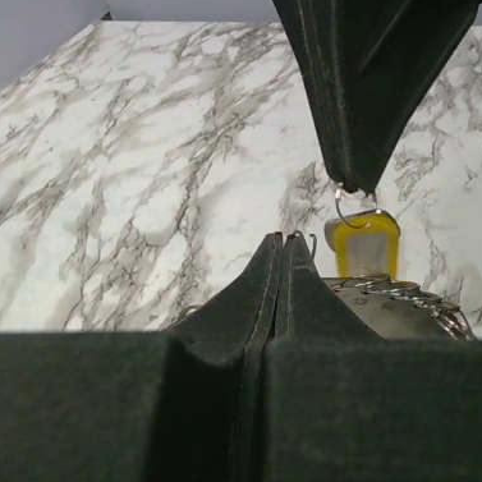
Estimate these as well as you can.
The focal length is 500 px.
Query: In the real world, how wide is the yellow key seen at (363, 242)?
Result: 2.5 cm
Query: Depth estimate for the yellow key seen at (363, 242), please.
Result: 16.6 cm
